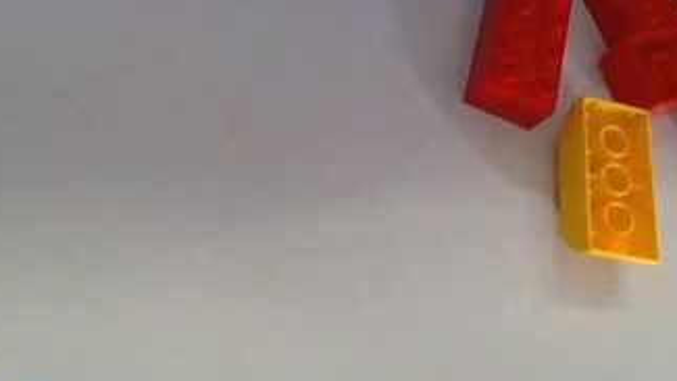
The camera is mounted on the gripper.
When handing tools across in bottom-to-top image order, which of the red lego brick at (525,15) or the yellow brick at (605,161) passes over first? Answer: the yellow brick
Would the red lego brick at (525,15) be on the left or right hand side of a person facing the camera head-on? Answer: left
